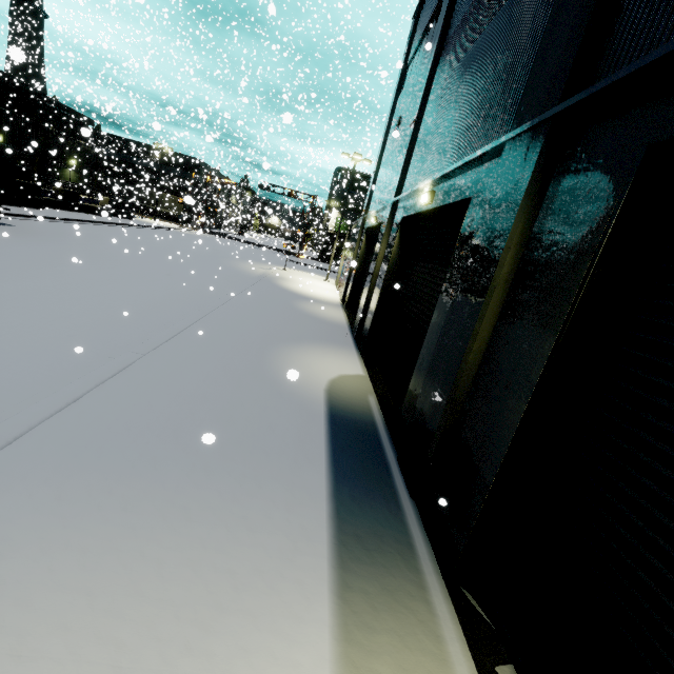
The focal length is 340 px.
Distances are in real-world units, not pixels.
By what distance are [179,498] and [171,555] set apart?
0.70m

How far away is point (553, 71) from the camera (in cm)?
367

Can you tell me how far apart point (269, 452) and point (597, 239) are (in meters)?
4.54

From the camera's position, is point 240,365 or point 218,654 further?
point 240,365

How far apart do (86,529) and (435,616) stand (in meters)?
3.37

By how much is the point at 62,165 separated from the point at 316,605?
1700 inches

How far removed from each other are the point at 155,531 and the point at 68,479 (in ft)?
3.91

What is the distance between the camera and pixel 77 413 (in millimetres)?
4648

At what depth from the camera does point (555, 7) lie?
12.9 feet

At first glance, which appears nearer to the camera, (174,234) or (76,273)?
(76,273)

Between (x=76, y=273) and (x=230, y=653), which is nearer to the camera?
(x=230, y=653)

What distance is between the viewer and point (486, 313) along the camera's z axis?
3982mm

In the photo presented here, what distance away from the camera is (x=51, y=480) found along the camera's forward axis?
354 cm

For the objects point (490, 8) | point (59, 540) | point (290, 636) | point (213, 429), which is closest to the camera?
point (290, 636)

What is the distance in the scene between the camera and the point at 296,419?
595 cm

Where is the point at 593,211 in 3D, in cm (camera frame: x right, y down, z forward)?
(224, -110, 295)

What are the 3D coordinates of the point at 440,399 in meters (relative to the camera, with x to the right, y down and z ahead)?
(1.39, 0.84, 4.51)

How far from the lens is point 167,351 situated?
735cm

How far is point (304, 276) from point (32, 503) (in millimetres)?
25942

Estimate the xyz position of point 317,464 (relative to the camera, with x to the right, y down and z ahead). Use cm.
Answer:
(-28, 185, 488)

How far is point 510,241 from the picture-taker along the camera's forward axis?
3789 millimetres

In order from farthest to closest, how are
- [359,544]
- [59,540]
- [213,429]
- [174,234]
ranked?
[174,234] → [213,429] → [359,544] → [59,540]

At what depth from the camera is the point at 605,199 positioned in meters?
2.85
